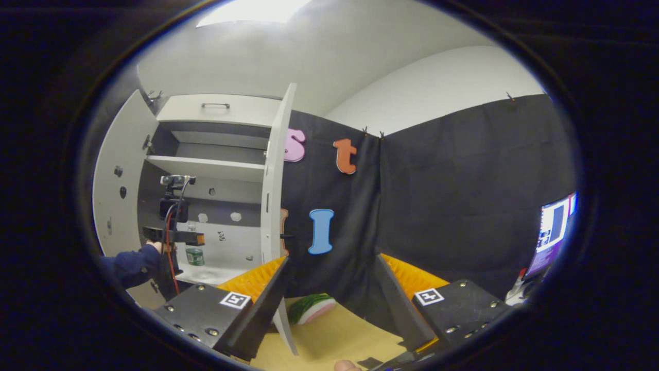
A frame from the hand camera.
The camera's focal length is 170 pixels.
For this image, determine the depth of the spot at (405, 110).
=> 1.175 m
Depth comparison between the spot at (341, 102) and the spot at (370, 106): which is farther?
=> the spot at (341, 102)
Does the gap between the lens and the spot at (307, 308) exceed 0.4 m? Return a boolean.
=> true
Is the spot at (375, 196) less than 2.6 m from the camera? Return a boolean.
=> true
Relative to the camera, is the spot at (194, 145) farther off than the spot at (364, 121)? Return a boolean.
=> false
